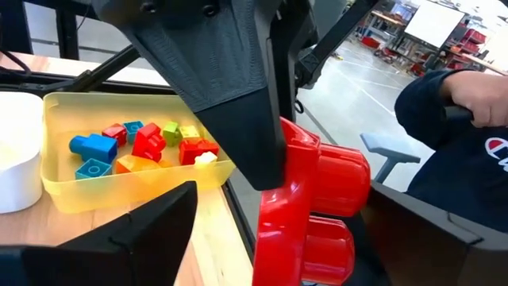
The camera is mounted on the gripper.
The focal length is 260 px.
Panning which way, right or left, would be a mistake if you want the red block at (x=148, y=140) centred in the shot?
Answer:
right
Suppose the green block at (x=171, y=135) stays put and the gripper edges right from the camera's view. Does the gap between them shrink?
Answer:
no
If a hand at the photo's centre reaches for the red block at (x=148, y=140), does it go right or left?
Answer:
left
